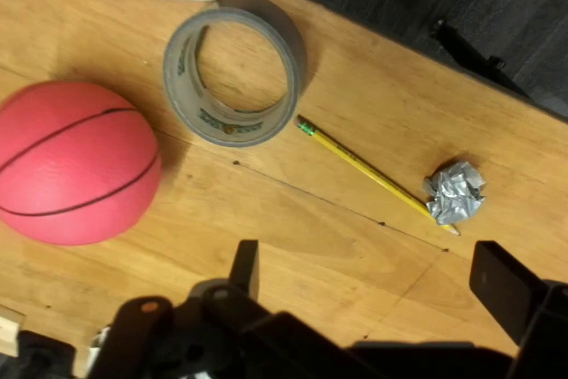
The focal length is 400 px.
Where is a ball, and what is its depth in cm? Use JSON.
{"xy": [67, 161], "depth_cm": 24.6}
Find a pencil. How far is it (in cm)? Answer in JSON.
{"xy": [304, 126], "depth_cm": 31.6}
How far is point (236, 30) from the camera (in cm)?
28.6
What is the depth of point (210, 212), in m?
0.385
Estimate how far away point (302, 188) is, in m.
0.357
